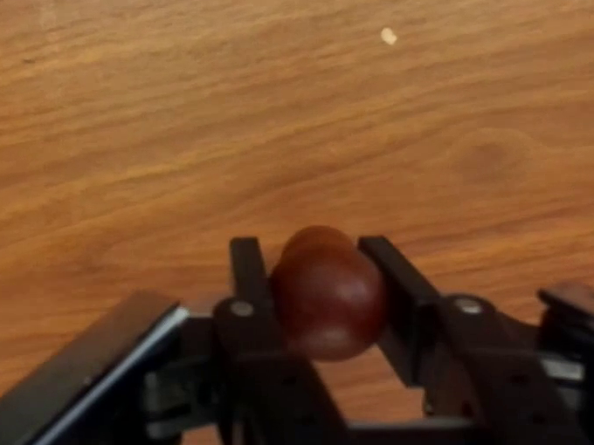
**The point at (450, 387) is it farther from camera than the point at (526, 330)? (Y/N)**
N

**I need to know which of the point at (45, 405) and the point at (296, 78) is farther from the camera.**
point at (296, 78)

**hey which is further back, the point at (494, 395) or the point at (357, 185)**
point at (357, 185)

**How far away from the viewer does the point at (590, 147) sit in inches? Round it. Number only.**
9

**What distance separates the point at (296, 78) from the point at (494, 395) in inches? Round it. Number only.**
5

